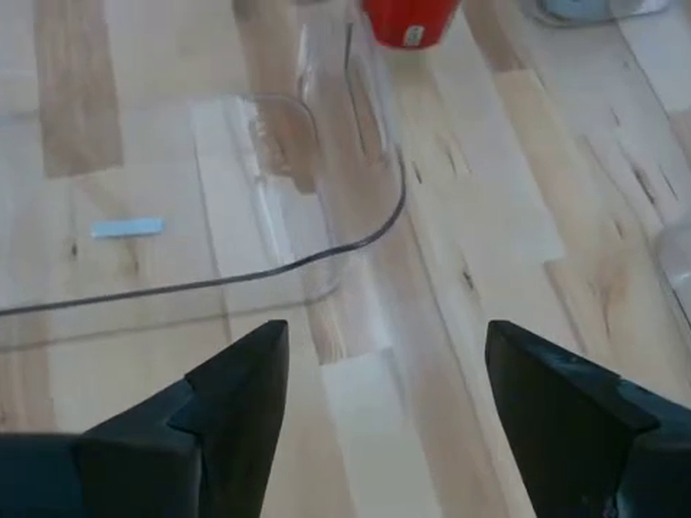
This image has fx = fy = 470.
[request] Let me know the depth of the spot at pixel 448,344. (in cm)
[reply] 27.8 centimetres
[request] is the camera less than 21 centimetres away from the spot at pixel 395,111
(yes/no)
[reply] No
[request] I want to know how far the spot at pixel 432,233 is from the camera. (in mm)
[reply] 301 millimetres
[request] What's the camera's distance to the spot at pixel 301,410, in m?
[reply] 0.255 metres
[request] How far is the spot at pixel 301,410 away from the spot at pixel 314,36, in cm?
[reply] 26.3 centimetres
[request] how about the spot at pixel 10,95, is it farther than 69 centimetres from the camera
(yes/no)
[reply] No
